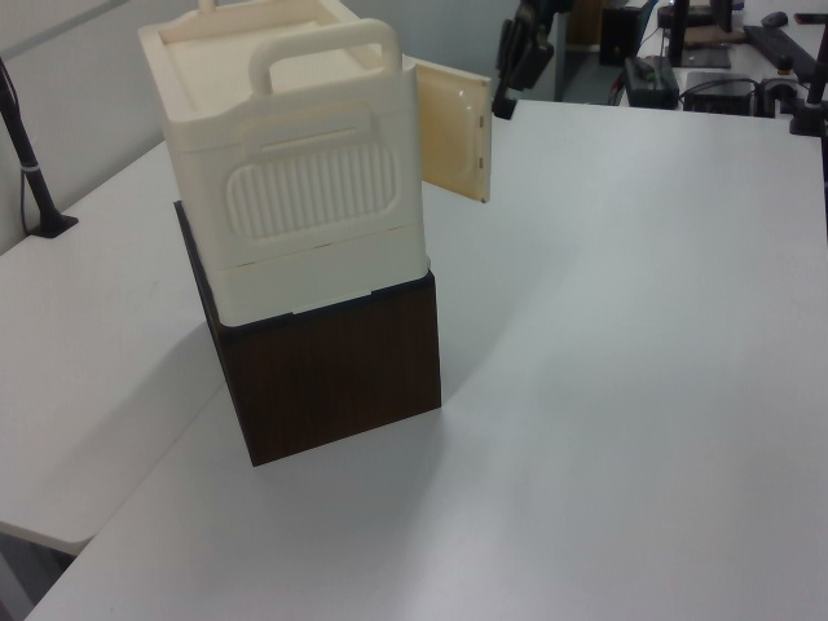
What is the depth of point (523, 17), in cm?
88.2
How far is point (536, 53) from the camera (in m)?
0.841
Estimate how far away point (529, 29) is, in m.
0.854
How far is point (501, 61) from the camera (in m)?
0.931
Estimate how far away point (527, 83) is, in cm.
87.8
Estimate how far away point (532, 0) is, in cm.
84.0
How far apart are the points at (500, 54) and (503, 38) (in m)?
0.020
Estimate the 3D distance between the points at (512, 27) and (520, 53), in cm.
3.5
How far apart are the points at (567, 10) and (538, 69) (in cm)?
6.9
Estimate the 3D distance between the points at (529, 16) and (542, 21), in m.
0.021
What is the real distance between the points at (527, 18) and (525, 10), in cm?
1.5
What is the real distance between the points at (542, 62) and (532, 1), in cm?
6.4
